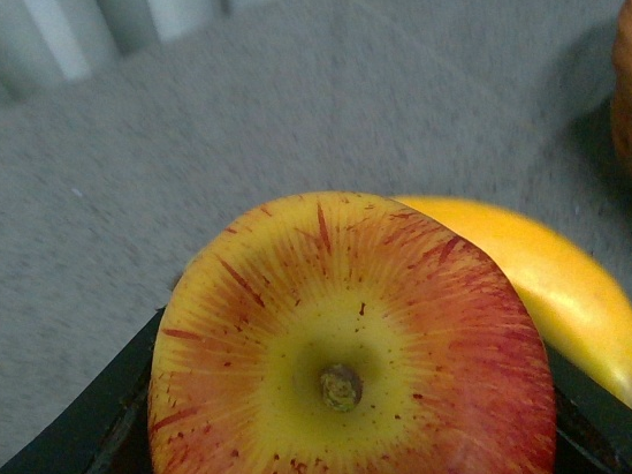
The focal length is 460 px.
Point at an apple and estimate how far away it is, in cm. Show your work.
Location: (342, 343)
Edge pixels: (157, 339), (540, 339)
Size in the image = 540 - 157 = 383 px
True size: about 5.7 cm
Distance = focal length * true size / size in the image = 460 * 5.7 / 383 = 6.8 cm
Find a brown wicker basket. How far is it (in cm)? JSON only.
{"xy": [631, 151], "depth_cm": 22.2}
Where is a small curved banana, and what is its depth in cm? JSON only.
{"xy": [580, 308], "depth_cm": 16.5}
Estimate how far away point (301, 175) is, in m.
0.252
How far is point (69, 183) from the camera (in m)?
0.261
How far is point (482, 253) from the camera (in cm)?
7.2
